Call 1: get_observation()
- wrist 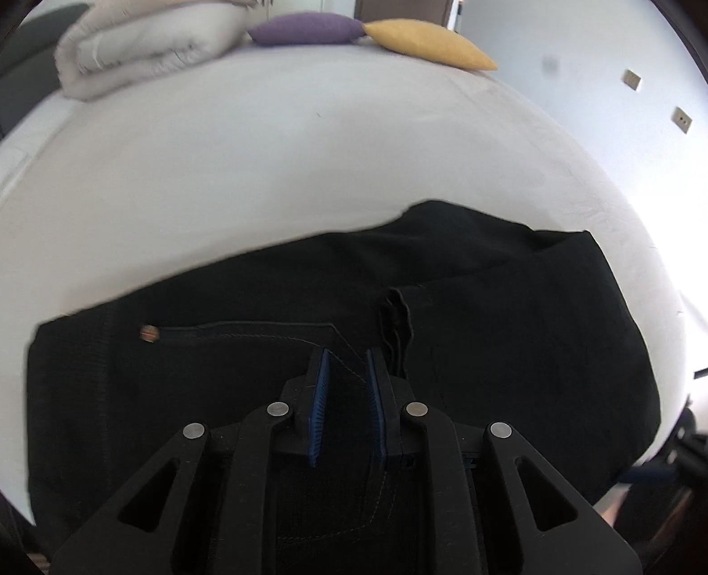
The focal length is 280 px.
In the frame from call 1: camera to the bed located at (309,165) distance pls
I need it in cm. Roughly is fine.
around 25 cm
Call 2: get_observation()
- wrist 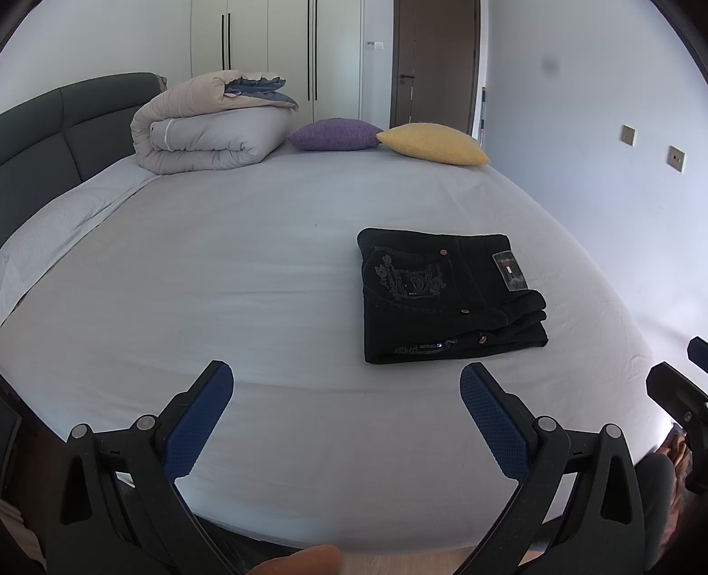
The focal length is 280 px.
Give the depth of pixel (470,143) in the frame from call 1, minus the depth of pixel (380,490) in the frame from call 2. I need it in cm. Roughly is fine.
8 cm
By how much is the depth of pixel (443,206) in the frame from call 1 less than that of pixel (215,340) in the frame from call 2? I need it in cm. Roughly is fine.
17 cm
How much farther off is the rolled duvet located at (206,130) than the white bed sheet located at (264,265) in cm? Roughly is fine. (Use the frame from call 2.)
around 41 cm
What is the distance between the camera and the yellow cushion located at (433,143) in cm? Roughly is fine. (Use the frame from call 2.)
around 107 cm
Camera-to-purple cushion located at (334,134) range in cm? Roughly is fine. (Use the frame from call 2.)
around 119 cm
